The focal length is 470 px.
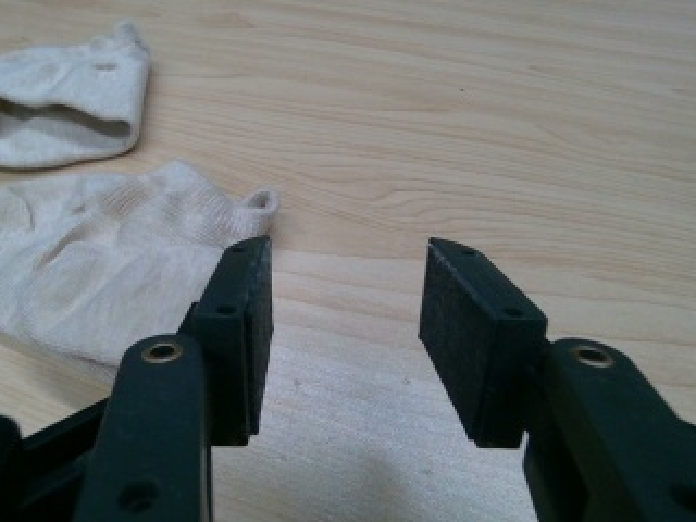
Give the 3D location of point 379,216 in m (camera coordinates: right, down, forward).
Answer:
(0.012, -0.018, 0.192)

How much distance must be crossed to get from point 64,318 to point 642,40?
359 millimetres

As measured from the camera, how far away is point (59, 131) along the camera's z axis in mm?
207

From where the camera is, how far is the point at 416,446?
0.13m

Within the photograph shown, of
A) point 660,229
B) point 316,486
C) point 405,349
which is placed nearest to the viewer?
point 316,486

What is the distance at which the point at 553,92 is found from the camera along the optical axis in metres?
0.26

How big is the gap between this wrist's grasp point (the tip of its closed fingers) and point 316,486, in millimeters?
55

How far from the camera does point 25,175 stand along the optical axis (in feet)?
0.65

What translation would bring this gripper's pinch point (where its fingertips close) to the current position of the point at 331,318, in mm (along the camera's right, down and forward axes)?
(-5, 13, 45)

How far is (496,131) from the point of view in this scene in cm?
23.6

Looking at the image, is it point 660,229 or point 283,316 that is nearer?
point 283,316

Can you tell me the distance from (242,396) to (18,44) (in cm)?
31.3

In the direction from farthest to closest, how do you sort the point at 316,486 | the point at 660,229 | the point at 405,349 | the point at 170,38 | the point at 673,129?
the point at 170,38 → the point at 673,129 → the point at 660,229 → the point at 405,349 → the point at 316,486

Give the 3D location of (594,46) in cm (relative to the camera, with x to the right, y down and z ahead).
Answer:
(15.2, -13.2, 30.3)

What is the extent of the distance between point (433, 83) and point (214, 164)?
0.13m

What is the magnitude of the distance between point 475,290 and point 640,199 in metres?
0.17

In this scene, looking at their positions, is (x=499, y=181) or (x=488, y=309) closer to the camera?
(x=488, y=309)

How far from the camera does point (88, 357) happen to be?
13.6 centimetres

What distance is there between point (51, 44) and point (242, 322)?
0.30 m

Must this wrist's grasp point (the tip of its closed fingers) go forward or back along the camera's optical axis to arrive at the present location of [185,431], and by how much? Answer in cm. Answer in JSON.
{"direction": "back", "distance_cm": 5.9}

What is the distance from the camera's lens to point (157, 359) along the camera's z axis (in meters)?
0.07

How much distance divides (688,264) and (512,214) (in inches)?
2.55

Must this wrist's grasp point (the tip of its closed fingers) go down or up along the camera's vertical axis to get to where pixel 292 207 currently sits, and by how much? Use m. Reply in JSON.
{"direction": "up", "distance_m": 0.028}

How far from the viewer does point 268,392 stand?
14.0 centimetres

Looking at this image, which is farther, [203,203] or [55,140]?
[55,140]

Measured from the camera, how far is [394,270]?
0.570 ft

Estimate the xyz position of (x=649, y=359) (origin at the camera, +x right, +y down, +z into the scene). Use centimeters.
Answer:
(9.5, 3.2, 15.8)
